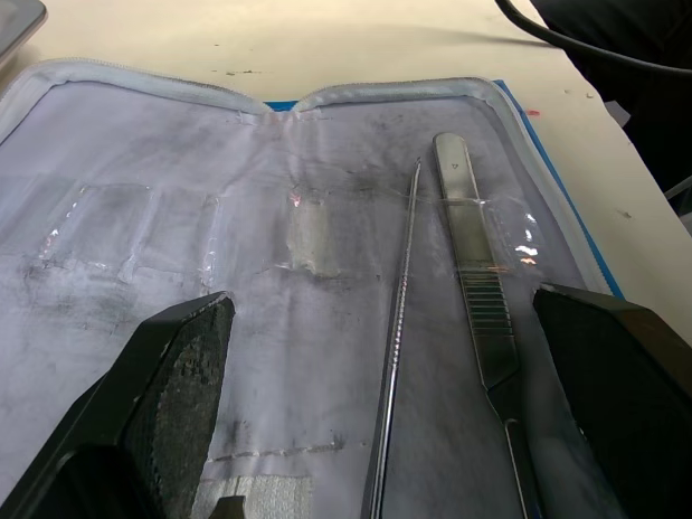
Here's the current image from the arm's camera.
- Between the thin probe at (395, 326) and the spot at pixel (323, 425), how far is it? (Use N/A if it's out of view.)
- 2.9 cm.
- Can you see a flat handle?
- Yes.
